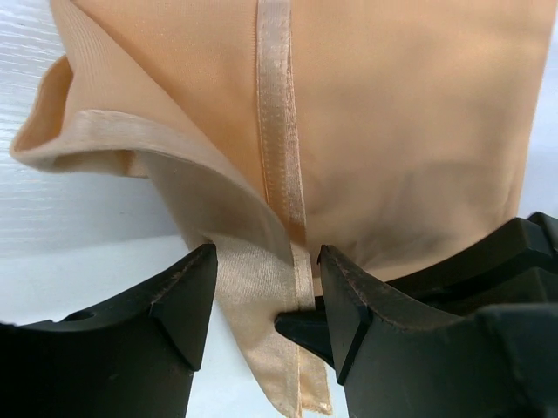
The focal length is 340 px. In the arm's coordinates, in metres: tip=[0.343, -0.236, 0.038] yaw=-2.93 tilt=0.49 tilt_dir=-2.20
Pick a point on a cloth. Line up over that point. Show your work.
Cloth: pixel (413, 91)
Spot straight below the gripper: (263, 243)
Gap right in the picture ≈ 0.083 m
Gap up in the picture ≈ 0.055 m
Picture right, in the arm's axes = (cos(yaw), sin(yaw)) = (cos(-2.93), sin(-2.93)) = (-0.978, -0.210)
Picture up, in the arm's axes = (-sin(yaw), cos(yaw)) = (0.210, -0.978)
Move = gap right * picture right + gap up * picture up = 0.083 * (-0.978, -0.210) + 0.055 * (0.210, -0.978) = (-0.070, -0.071) m
New position = tip + move = (0.343, -0.236) + (-0.070, -0.071) = (0.273, -0.307) m
Distance to move = sqrt((-0.070)^2 + (-0.071)^2) = 0.100 m
Lined up already (within 0.02 m)? 0.100 >= 0.02, so no
